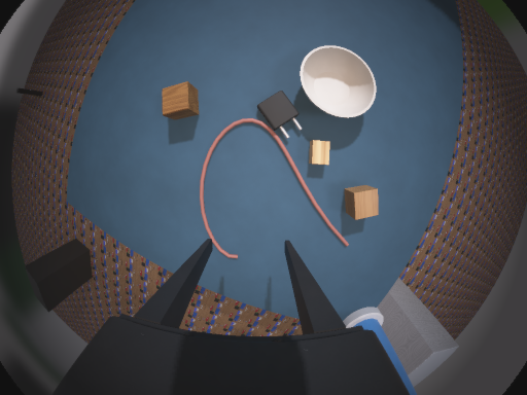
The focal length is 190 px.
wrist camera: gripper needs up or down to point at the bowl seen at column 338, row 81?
Up.
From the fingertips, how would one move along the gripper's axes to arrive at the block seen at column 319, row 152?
8.0 centimeters to the right; 8.1 centimeters up; 6.9 centimeters forward.
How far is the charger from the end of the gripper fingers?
About 15.5 centimeters.
